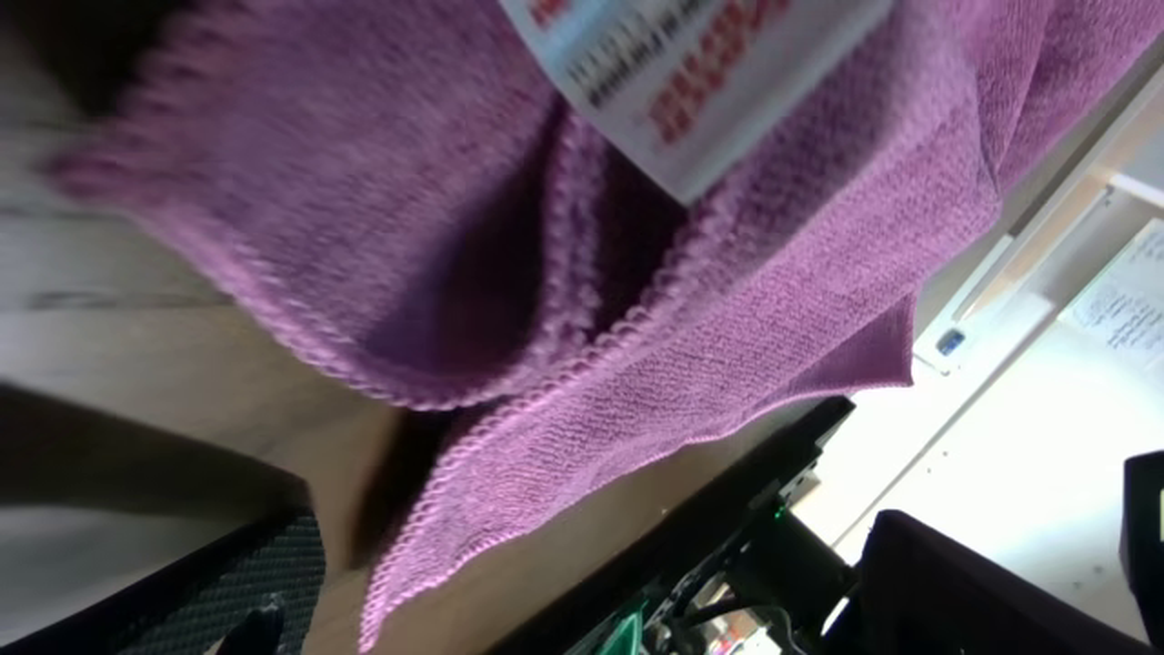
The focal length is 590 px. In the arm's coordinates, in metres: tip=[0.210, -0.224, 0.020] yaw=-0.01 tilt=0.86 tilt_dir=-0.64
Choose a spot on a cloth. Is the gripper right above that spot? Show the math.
Cloth: pixel (346, 148)
Spot straight below the gripper: (488, 438)
Gap right in the picture ~ -0.005 m
Gap up in the picture ~ 0.060 m
Picture right, in the arm's axes = (cos(yaw), sin(yaw)) = (cos(-0.01), sin(-0.01)) = (1.000, -0.010)
Picture up, in the arm's axes = (-sin(yaw), cos(yaw)) = (0.010, 1.000)
Move = gap right * picture right + gap up * picture up = -0.005 * (1.000, -0.010) + 0.060 * (0.010, 1.000) = (-0.004, 0.060) m
Goal = tip + move = (0.210, -0.224) + (-0.004, 0.060) = (0.206, -0.164) m
Distance to move = sqrt((-0.004)**2 + 0.060**2) = 0.060 m
Lined up (within 0.02 m)? 0.060 >= 0.02, so no
